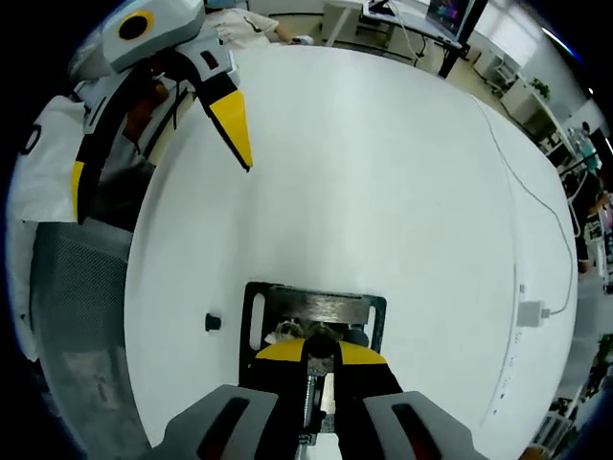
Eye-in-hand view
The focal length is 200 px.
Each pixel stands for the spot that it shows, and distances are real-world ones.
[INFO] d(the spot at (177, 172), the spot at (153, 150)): 127.4 centimeters
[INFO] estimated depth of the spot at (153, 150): 92.3 centimeters
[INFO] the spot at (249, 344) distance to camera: 17.2 centimeters
